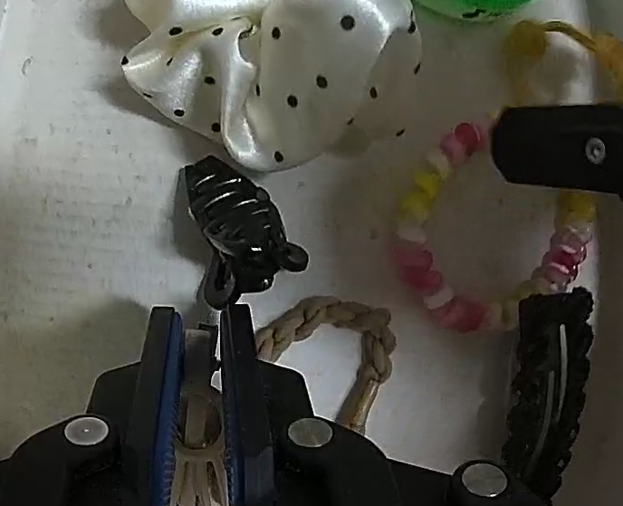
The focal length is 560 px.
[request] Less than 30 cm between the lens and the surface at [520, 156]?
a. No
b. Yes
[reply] b
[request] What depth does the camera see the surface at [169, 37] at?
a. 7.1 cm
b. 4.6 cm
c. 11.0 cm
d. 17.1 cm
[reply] c
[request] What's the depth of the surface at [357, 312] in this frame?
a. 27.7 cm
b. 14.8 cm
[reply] b
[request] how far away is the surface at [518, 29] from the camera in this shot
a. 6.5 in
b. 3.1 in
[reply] a
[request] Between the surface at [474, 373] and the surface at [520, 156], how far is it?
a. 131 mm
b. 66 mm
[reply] b
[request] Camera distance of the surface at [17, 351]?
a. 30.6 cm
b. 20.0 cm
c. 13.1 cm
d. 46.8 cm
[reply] c
